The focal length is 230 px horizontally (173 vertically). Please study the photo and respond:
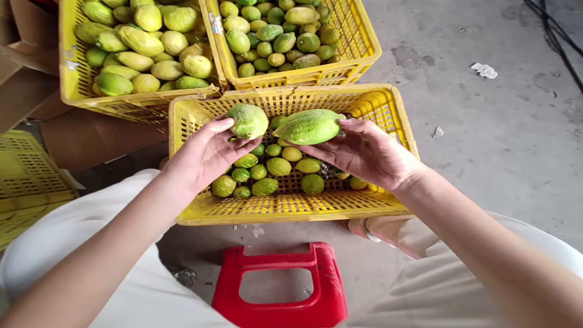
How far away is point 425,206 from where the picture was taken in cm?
25.5

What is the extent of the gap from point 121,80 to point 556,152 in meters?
1.26

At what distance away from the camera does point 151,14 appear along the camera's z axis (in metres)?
0.43

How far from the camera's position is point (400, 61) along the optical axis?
714mm

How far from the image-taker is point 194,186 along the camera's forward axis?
253mm

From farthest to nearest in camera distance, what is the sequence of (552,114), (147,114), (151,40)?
1. (552,114)
2. (147,114)
3. (151,40)

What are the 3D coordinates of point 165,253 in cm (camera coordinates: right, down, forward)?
(-38.8, 35.0, 73.6)

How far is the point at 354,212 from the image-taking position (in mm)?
475

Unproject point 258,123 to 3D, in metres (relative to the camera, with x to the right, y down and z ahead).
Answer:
(-0.037, -0.062, 0.247)

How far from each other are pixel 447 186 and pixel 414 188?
3.0cm

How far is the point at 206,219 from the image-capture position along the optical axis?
18.04 inches

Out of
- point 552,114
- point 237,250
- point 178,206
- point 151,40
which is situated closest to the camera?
point 178,206

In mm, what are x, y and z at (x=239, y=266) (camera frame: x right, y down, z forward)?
(-133, 329, 631)

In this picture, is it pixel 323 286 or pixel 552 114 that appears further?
pixel 552 114

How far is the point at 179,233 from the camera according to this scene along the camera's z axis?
0.72m

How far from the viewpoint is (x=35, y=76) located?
0.55m

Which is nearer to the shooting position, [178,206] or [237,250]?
[178,206]

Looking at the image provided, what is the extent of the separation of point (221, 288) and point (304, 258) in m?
0.21

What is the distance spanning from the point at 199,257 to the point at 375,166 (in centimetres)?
69.8

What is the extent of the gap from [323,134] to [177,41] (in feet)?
1.71

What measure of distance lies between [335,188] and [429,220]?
452mm

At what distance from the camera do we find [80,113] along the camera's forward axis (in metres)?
0.71

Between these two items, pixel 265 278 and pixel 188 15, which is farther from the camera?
pixel 265 278
